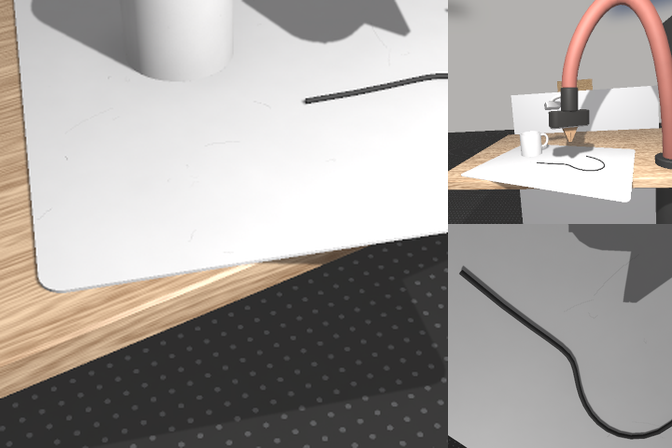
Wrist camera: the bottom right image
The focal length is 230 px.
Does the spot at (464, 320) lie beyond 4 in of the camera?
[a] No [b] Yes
b
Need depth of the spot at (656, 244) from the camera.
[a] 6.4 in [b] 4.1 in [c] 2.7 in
a
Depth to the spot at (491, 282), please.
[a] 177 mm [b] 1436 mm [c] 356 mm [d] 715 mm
a
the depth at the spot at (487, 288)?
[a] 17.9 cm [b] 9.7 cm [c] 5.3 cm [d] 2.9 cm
a
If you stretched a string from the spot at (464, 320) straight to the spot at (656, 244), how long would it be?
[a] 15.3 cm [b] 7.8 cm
a
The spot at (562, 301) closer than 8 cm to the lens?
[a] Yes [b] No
b
